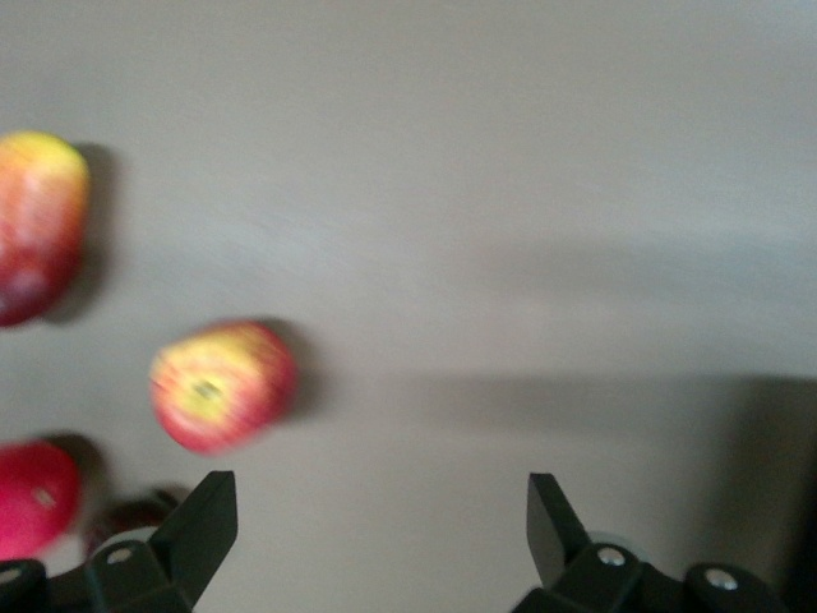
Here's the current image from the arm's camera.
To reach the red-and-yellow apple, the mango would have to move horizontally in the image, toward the right.
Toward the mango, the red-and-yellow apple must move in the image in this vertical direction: up.
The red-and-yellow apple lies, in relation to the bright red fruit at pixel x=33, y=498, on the right side of it in the image.
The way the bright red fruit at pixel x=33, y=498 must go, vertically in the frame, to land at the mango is up.
